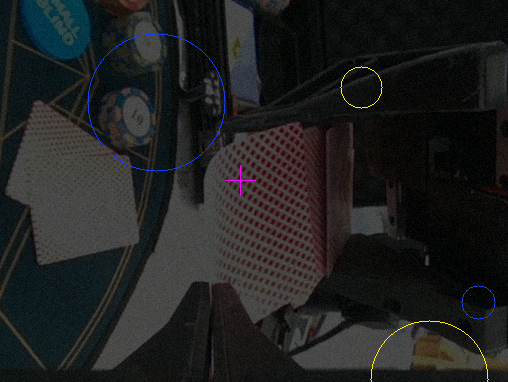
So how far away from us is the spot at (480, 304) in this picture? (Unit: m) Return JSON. {"result_m": 0.20}
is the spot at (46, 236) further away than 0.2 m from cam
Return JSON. {"result": true}
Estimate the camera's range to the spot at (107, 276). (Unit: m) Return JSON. {"result_m": 0.35}
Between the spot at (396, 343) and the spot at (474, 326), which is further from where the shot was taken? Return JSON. {"result": "spot at (396, 343)"}
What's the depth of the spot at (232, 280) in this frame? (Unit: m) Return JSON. {"result_m": 0.20}
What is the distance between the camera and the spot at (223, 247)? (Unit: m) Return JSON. {"result_m": 0.20}
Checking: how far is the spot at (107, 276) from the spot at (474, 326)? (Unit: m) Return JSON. {"result_m": 0.23}
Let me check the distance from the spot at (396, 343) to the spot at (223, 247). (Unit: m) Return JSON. {"result_m": 0.71}
